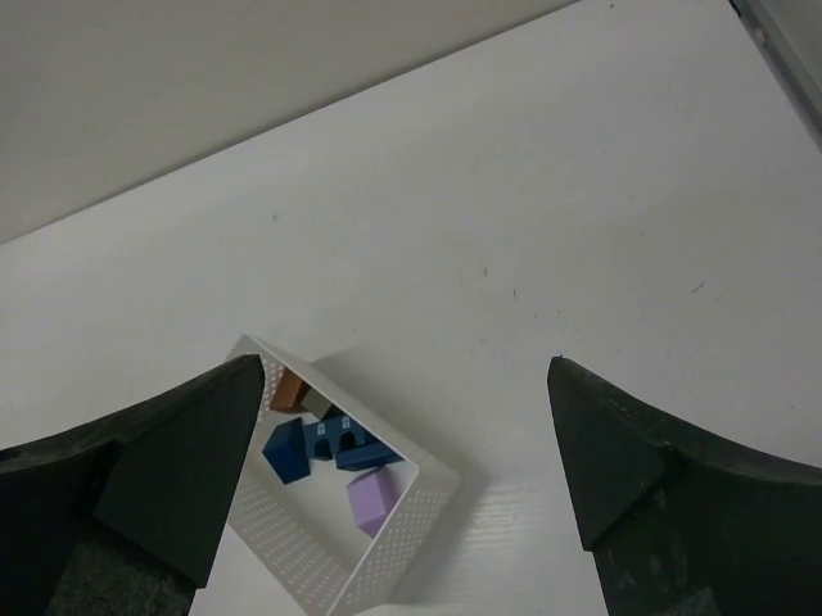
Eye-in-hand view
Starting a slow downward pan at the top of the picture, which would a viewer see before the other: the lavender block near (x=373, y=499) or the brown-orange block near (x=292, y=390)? The brown-orange block
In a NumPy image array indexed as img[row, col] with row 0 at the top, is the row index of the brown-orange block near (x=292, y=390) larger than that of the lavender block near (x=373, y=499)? No
